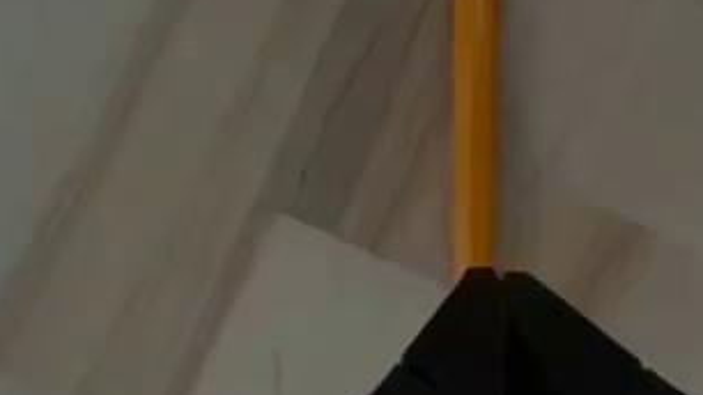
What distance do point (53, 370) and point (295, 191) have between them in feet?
0.185

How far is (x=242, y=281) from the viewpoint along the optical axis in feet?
0.454

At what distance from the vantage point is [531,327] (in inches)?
3.30

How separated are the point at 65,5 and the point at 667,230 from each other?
0.112 m

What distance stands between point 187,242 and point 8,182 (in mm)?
32

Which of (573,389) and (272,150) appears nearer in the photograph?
(573,389)

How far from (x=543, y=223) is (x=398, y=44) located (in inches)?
1.63

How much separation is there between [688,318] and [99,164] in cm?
11.1

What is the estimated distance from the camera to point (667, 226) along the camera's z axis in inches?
5.18

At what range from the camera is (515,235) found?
0.438 feet

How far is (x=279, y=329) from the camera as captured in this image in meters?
0.140

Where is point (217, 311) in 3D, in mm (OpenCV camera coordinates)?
(-24, 21, 140)

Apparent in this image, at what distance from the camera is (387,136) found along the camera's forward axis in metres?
0.131

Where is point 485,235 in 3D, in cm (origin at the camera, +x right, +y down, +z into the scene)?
(2.4, 0.7, 13.1)

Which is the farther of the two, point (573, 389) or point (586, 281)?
point (586, 281)

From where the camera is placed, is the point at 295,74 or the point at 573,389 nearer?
the point at 573,389

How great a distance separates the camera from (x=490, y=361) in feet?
0.247

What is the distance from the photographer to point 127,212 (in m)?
0.137

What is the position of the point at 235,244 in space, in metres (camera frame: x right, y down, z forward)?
(-0.020, 0.008, 0.137)

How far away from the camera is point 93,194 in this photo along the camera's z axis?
0.448 feet
